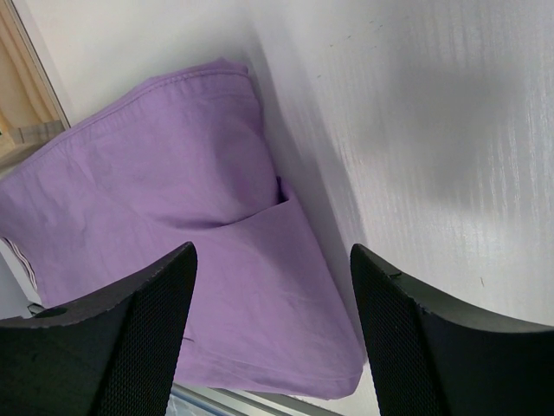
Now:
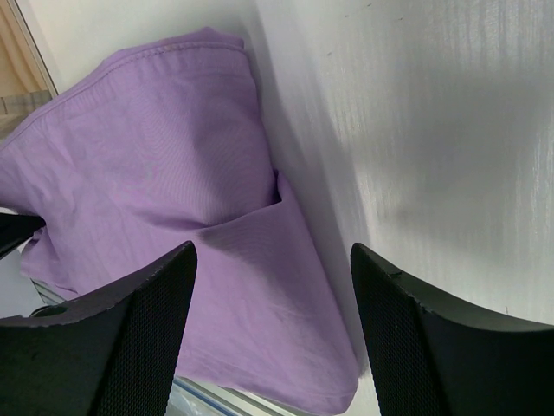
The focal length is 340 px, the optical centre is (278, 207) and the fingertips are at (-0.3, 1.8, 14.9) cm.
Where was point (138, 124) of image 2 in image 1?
[165, 138]
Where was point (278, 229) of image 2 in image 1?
[284, 225]
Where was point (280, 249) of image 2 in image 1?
[287, 242]
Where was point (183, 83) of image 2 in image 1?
[204, 103]
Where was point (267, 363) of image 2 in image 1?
[279, 355]
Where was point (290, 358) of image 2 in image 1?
[301, 345]
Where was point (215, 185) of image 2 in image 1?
[233, 187]
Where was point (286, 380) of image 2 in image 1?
[297, 369]
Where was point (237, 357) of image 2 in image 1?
[250, 354]
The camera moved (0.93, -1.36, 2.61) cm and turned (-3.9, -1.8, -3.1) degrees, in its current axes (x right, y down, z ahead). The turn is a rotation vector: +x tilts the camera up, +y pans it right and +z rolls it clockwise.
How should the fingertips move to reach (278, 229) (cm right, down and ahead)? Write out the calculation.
Match in image 1: (284, 225)
Lens distortion: small
Corrected for the turn = (284, 225) rotated by (3.9, 1.8, 3.1) degrees = (294, 202)
Parallax in y = 202 − 229 = -27 px
Pixels from centre = 202 − 207 = -5 px
Depth = (focal length × move down − pixels from centre × move ahead) / parallax = (340 × (-1.36) − (-5) × 2.61) / (-27) = (-462.4 − (-13.05)) / (-27) = -449.35 / (-27) = 16.6 cm
Right of the camera = (x − centre x) × depth / focal length = (278 − 278) × 16.6 / 340 = 0.0 cm
Down from the camera = (y − centre y) × depth / focal length = (229 − 207) × 16.6 / 340 = 1.1 cm
Offset = (right, down, depth) − fingertips = (0.0, 1.1, 16.6) − (-0.3, 1.8, 14.9) = (0.3, -0.7, 1.7) cm
Between the fingers? no
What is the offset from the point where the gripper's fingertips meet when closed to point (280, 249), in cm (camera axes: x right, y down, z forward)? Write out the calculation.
Match in image 1: (287, 242)
Lens distortion: small
Corrected for the turn = (287, 242) rotated by (3.9, 1.8, 3.1) degrees = (296, 219)
Parallax in y = 219 − 249 = -30 px
Pixels from centre = 219 − 207 = 12 px
Depth = (focal length × move down − pixels from centre × move ahead) / parallax = (340 × (-1.36) − 12 × 2.61) / (-30) = (-462.4 − 31.32) / (-30) = -493.72 / (-30) = 16.5 cm
Right of the camera = (x − centre x) × depth / focal length = (280 − 278) × 16.5 / 340 = 0.1 cm
Down from the camera = (y − centre y) × depth / focal length = (249 − 207) × 16.5 / 340 = 2.0 cm
Offset = (right, down, depth) − fingertips = (0.1, 2.0, 16.5) − (-0.3, 1.8, 14.9) = (0.4, 0.2, 1.6) cm
Between the fingers? maybe
